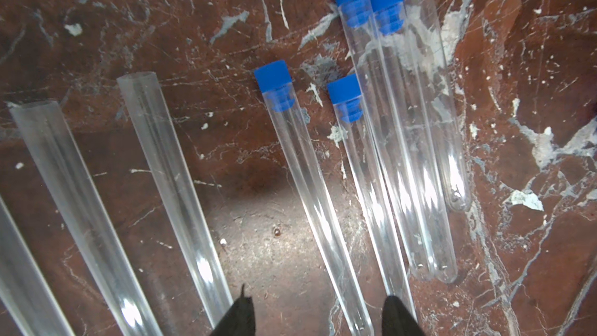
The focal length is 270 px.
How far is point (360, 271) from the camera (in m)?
0.17
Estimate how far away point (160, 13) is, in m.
0.12
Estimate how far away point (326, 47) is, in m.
0.14
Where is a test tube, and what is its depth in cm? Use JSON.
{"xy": [42, 125], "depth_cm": 12.1}
